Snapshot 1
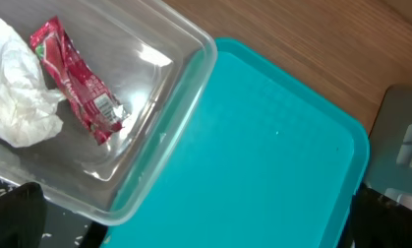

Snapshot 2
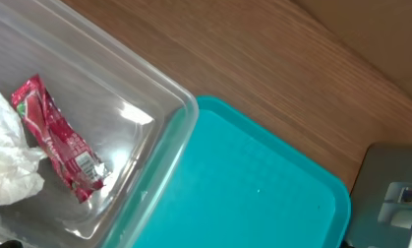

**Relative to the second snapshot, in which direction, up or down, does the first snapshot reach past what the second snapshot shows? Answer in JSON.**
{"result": "down"}

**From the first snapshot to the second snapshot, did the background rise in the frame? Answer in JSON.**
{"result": "no"}

